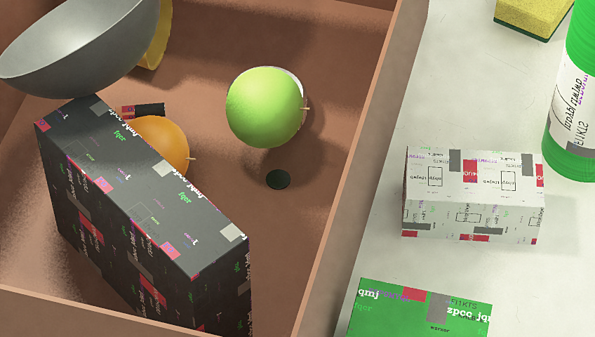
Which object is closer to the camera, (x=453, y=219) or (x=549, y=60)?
(x=453, y=219)

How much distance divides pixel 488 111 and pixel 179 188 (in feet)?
1.401

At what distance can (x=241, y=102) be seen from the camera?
4.275 feet

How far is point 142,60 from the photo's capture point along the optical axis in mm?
1424

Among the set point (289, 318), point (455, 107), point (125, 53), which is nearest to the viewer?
point (125, 53)

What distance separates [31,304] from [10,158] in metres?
0.384

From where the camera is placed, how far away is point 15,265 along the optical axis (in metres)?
1.304

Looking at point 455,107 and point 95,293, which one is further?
point 455,107

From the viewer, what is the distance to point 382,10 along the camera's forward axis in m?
1.528

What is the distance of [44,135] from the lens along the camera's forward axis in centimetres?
119.4

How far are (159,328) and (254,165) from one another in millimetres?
399

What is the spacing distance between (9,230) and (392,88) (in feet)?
1.338

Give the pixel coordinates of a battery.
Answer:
[140, 110]

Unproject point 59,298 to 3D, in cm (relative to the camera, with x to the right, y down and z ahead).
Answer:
(-18.3, 10.0, 102.3)

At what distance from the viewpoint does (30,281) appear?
1.292 m

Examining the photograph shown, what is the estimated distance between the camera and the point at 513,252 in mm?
1321

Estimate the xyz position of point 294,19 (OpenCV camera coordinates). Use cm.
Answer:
(-0.4, -17.0, 151.8)

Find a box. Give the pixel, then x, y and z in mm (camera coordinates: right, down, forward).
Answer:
(144, 222), at (-130, 46, 1130)

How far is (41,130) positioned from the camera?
3.917 feet
